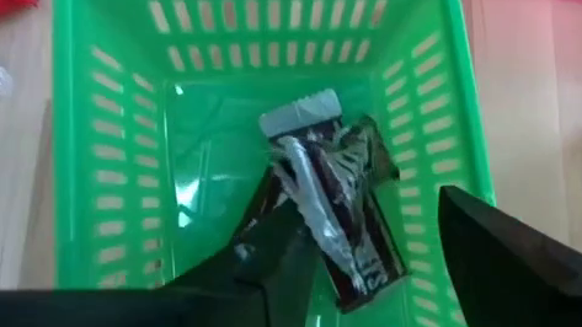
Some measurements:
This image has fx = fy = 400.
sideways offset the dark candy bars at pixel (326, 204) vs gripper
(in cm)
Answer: Something like 2 cm to the left.
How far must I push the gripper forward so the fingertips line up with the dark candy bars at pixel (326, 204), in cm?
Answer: 3 cm or so.
